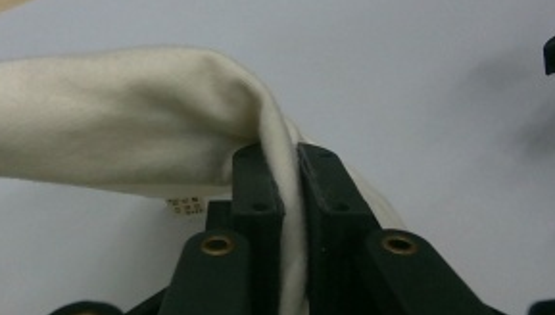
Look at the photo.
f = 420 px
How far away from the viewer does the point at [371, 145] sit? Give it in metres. Looks like 0.276 metres.
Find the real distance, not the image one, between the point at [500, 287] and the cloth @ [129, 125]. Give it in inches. My estimate is 8.2 inches.
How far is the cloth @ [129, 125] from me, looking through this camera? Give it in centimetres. 10.5 centimetres or so.
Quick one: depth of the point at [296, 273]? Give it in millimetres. The depth is 85 millimetres.
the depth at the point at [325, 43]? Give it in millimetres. Around 338 millimetres.
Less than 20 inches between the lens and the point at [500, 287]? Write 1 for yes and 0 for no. 1
